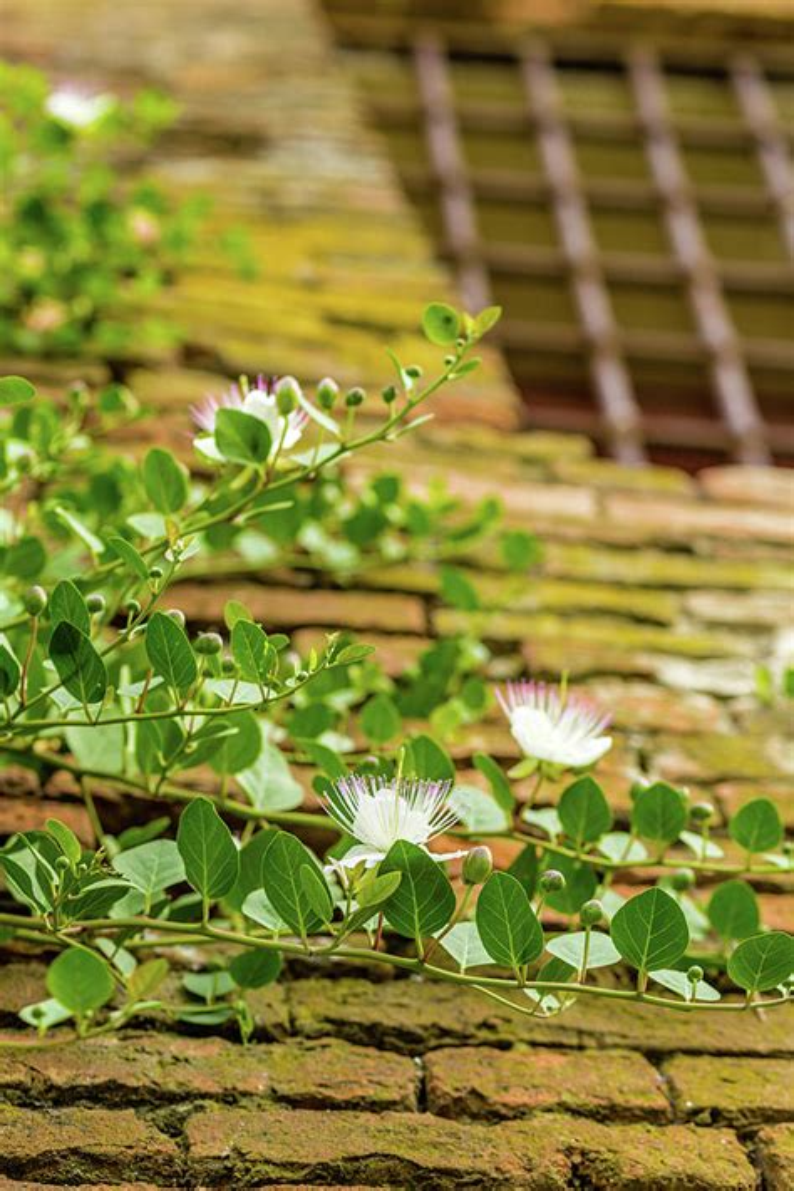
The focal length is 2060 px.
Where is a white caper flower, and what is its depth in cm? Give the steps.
Location: (555, 724)
Endpoints: (496, 692), (603, 752)
Size in the image = sqrt((603 - 496)^2 + (752 - 692)^2) = 123 px
Real size: about 5.7 cm
Distance from the camera = focal length * real size / size in the image = 2060 * 5.7 / 123 = 95.5 cm
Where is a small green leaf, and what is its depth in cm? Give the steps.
Location: (206, 850)
Endpoints: (195, 799), (216, 900)
Size in the image = sqrt((216 - 195)^2 + (900 - 799)^2) = 103 px
Real size: about 4.4 cm
Distance from the camera = focal length * real size / size in the image = 2060 * 4.4 / 103 = 88.0 cm
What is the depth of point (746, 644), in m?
1.323
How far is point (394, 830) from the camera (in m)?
0.851
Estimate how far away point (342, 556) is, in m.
1.297
